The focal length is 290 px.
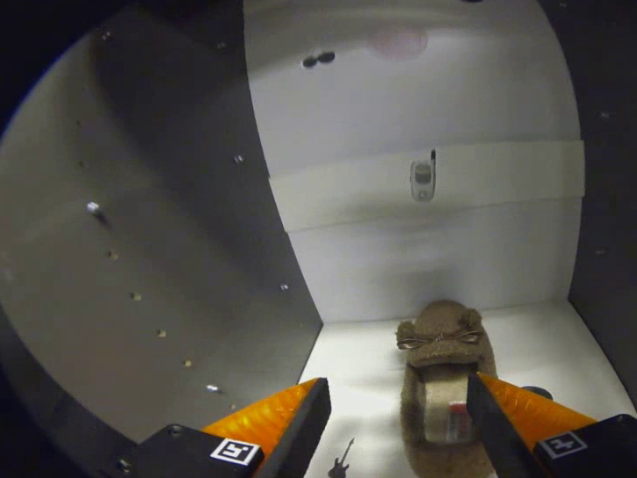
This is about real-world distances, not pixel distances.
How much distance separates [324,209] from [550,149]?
0.247 metres

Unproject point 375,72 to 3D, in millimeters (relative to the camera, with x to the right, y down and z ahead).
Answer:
(40, -184, 229)

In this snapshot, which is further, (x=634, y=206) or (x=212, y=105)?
(x=212, y=105)

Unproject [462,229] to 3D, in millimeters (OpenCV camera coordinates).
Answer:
(147, -13, 271)

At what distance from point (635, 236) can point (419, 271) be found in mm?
234

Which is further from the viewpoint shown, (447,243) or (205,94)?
(447,243)

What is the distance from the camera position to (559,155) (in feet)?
0.659

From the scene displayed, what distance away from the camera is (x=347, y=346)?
0.334 m

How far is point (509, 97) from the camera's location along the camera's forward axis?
0.649 feet

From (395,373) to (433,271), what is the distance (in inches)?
5.50

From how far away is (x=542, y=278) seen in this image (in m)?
0.265

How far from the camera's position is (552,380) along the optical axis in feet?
0.568

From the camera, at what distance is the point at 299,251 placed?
344 millimetres

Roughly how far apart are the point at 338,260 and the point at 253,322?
13.3 centimetres

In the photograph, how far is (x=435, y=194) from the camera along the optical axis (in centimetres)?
26.4

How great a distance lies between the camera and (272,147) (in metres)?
0.293

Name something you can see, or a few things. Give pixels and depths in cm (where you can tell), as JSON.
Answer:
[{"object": "pale cabinet floor", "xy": [558, 348], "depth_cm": 20.3}, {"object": "open shoe cabinet", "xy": [162, 225], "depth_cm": 17.2}, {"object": "back wall", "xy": [426, 102], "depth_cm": 22.8}, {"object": "fuzzy brown slipper", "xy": [441, 374]}, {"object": "small phone-shaped sticker", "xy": [423, 179], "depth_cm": 26.1}, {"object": "lighter horizontal band", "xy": [514, 177]}]
